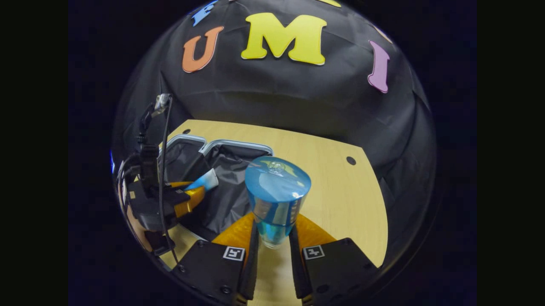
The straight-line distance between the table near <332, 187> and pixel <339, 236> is 192 millimetres.
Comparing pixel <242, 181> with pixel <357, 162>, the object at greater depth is pixel <357, 162>.
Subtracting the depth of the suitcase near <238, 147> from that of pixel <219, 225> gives -142 millimetres.
